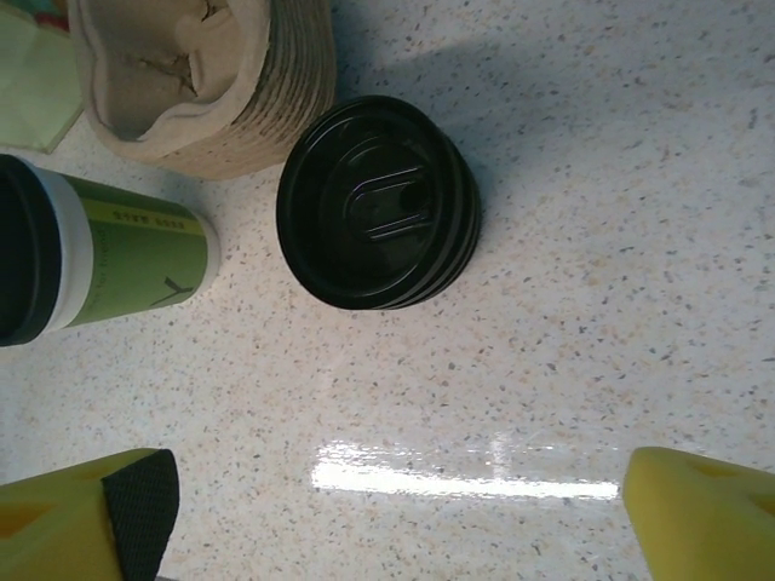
### To hold on to the cup with a single half-width crop, which side should I cut away, left or right?
right

### Which direction would be a mistaken instruction for sliding from the black lid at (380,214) over to the cup in this image, right or left?
right

